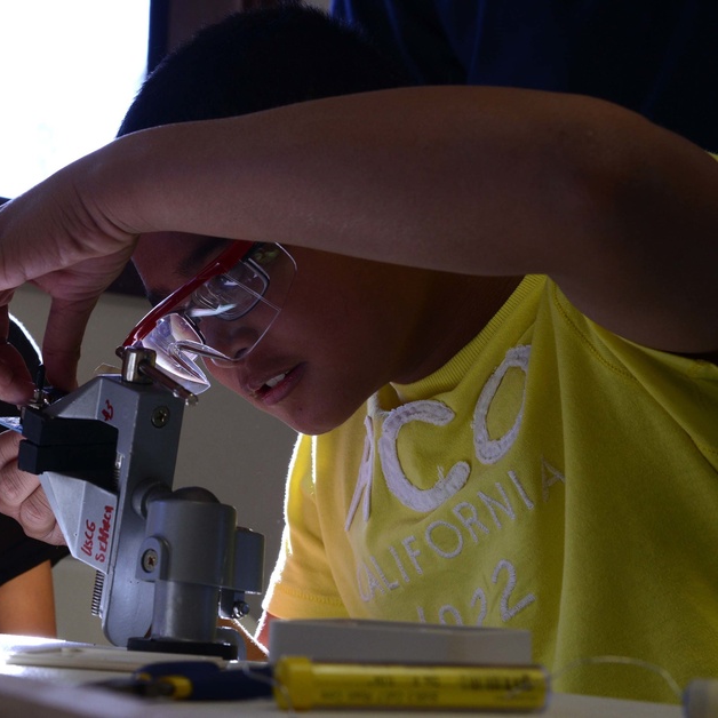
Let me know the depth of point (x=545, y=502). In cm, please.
Roughly 100.9 centimeters.

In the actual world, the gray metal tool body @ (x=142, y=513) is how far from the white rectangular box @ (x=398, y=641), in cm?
Around 20.5 centimeters.

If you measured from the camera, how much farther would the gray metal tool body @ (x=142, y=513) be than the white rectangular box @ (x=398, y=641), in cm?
It's 17.6 centimeters deeper.

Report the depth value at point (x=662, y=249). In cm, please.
77.6 centimeters.

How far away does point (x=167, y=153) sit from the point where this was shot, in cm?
Close to 83.5 centimeters.

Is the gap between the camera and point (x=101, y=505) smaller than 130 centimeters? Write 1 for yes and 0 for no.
1

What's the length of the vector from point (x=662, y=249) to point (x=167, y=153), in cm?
23.4 centimeters

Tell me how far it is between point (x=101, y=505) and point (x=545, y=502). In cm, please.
approx 29.0 centimeters

